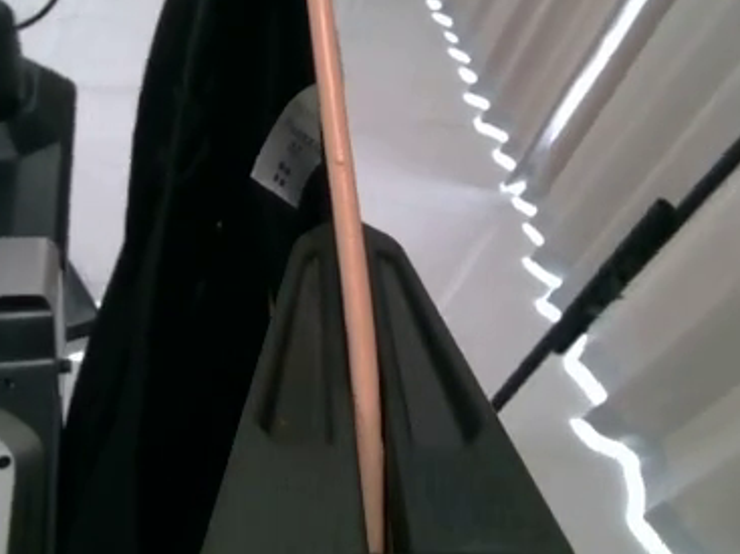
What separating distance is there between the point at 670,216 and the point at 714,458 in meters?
0.706

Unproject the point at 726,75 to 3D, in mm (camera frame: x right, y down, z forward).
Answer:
(750, -429, 1463)

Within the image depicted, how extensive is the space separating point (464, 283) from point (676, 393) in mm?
571

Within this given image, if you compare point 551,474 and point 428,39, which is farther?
point 428,39

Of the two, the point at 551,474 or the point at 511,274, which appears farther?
the point at 511,274

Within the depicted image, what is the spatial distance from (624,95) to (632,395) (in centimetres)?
78.1

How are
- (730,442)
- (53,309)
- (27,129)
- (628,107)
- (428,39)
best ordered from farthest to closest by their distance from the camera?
(428,39), (628,107), (730,442), (27,129), (53,309)

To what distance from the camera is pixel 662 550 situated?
4.614ft

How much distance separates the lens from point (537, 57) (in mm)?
2240

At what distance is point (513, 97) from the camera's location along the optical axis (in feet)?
7.702

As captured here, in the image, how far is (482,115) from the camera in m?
2.480

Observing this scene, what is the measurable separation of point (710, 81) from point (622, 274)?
2.655 ft

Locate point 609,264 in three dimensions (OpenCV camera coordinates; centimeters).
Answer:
(32.2, -1.7, 93.3)

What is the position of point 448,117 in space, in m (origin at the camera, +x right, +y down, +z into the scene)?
(0.277, -0.579, 2.403)

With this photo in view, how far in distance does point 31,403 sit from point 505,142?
7.191 feet

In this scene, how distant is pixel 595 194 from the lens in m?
1.802

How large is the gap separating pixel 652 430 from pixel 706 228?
44.8 cm

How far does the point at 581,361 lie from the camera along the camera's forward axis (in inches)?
68.09

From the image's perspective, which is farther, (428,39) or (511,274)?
(428,39)

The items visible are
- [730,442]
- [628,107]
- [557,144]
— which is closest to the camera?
[730,442]

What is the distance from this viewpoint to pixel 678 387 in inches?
56.61

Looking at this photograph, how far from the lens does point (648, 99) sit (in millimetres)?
1673

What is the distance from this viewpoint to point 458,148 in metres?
2.277
